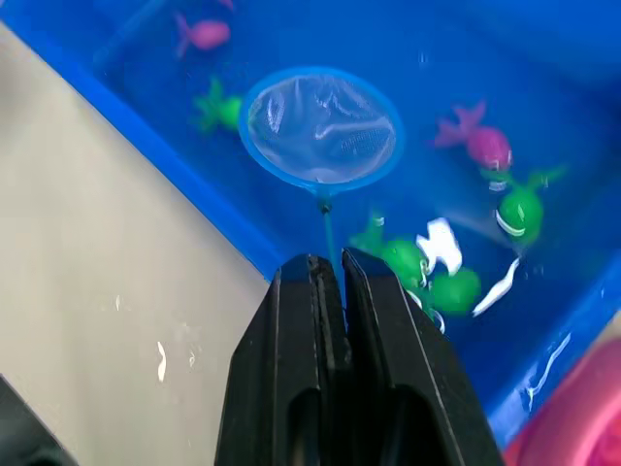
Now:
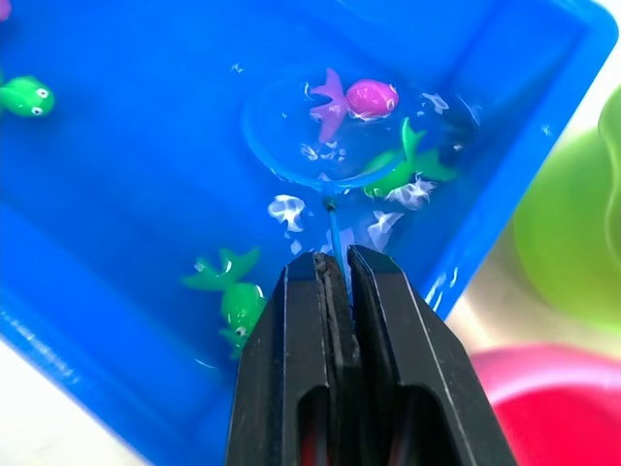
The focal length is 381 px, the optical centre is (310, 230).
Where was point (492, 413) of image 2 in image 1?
on the gripper
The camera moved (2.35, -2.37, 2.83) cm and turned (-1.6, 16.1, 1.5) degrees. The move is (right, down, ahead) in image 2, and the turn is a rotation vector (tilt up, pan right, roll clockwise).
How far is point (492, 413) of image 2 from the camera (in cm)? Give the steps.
In image 1: it moves with the camera, so can't triangulate
Depth ≈ 5.5 cm
